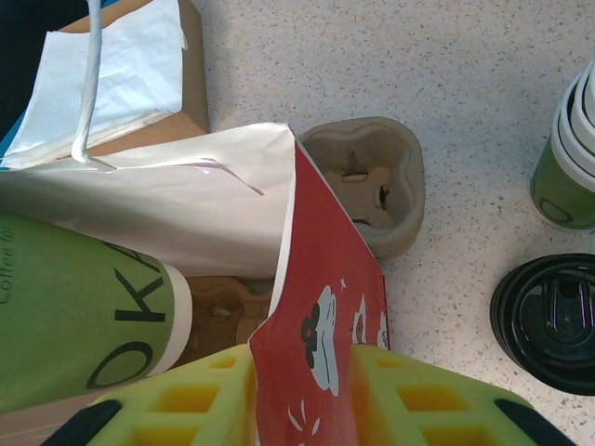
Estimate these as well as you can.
the lid lateral side relative to the gripper: right
the lid approach depth from the gripper tips: 13.2 cm
fingertips → the cup located at (96, 315): 9.3 cm
